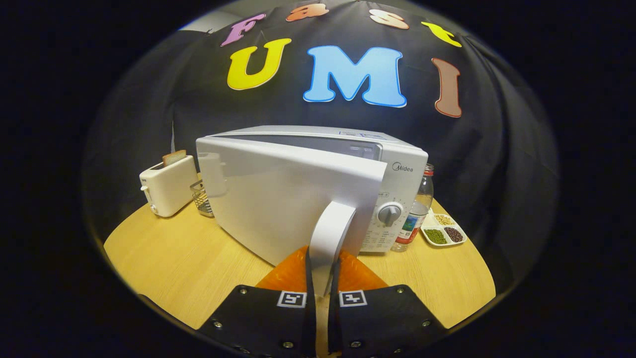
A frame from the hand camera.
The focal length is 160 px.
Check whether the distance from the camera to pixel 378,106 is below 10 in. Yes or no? no
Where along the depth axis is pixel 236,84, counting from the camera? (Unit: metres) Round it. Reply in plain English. The distance between the lens and pixel 236,84 is 0.49 m.
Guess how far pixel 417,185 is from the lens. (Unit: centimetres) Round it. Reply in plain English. Pixel 417,185 is at a depth of 20 cm.
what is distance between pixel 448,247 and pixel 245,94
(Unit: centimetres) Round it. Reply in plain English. Measured in 3D, the distance from pixel 448,247 to pixel 245,94 is 89 cm.
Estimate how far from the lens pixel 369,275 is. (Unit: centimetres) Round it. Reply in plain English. The camera is separated from pixel 369,275 by 9 cm.
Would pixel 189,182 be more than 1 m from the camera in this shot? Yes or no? no
